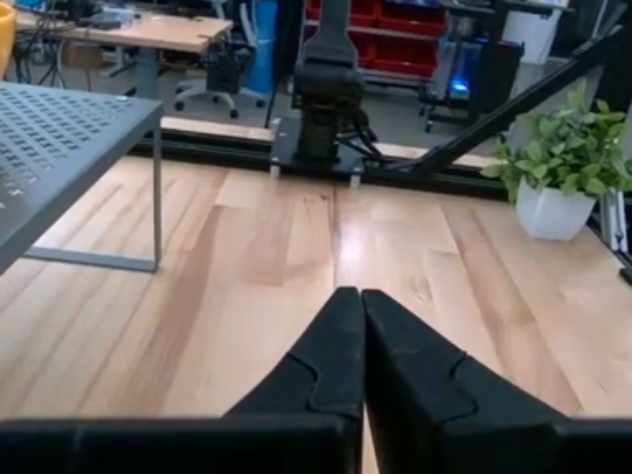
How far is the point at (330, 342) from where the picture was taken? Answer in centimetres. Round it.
8 cm
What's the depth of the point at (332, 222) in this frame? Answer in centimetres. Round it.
61 cm
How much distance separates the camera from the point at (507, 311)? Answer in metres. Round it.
0.49 m
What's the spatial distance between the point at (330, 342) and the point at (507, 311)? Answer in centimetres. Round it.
45 cm
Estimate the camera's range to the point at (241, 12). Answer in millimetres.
3537 mm
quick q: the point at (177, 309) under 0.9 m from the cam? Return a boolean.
true
